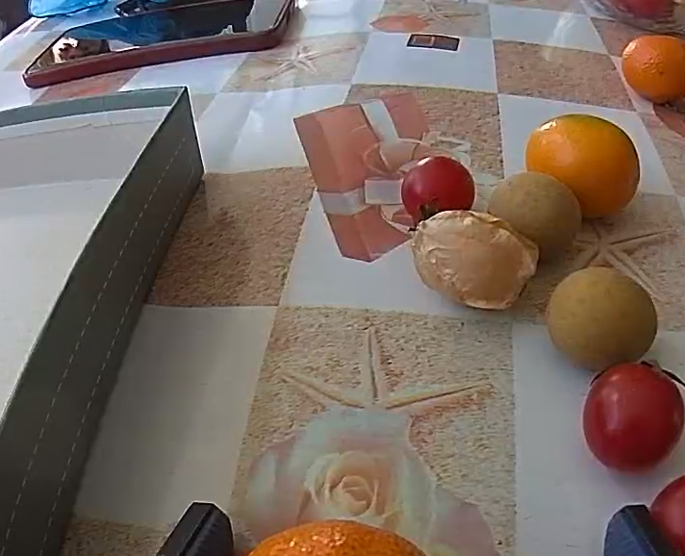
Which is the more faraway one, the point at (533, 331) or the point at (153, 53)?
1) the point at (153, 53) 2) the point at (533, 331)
1
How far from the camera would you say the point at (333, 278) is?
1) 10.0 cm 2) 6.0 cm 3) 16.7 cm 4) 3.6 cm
3
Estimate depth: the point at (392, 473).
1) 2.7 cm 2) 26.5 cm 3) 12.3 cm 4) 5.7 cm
3
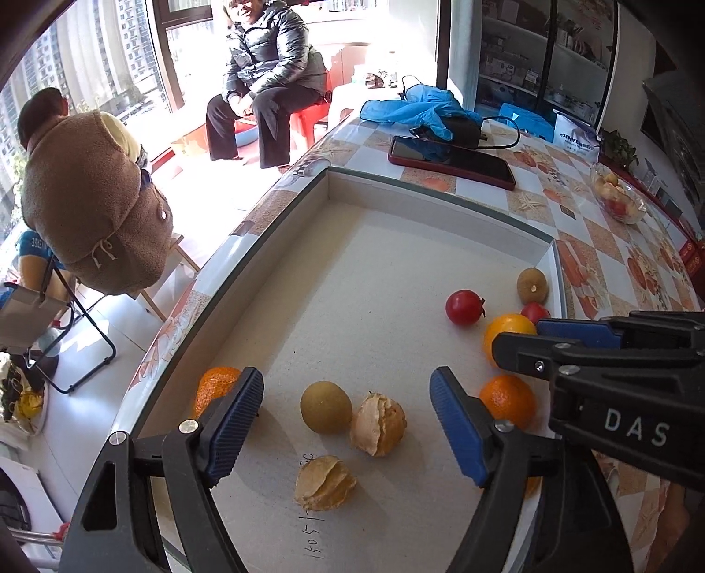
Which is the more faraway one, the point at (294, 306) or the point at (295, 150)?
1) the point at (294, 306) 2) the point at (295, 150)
2
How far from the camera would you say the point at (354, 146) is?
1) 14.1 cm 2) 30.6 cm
2
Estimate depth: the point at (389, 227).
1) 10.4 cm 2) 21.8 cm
2
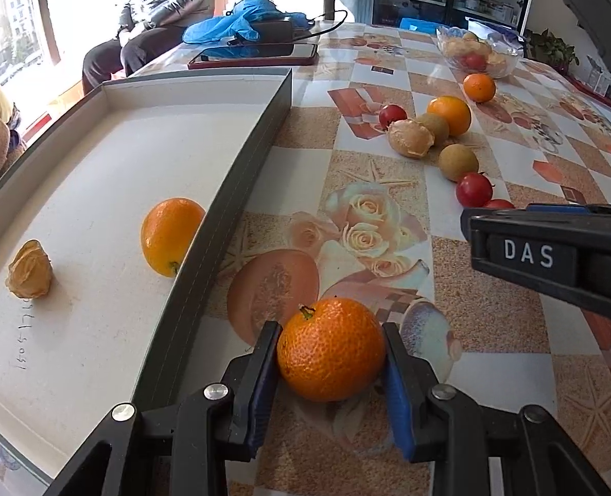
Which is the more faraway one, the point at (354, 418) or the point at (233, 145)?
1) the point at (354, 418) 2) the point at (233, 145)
2
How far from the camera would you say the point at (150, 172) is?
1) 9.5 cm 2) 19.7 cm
2
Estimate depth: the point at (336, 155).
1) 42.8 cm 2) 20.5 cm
2
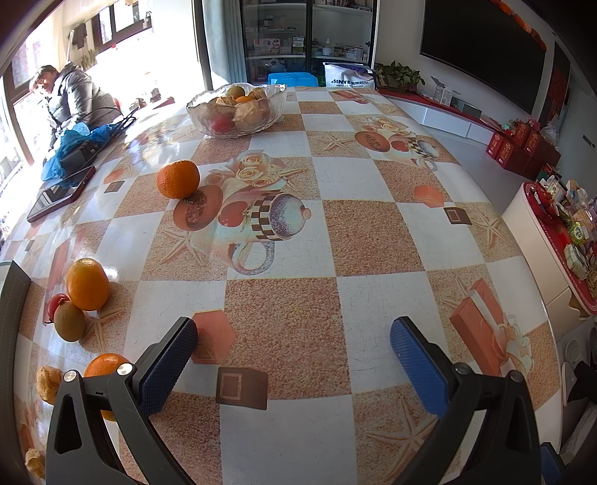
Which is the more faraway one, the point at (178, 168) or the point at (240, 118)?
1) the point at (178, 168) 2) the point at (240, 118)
2
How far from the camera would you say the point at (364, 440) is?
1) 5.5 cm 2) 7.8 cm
2
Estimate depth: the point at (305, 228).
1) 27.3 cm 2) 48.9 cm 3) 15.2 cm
3
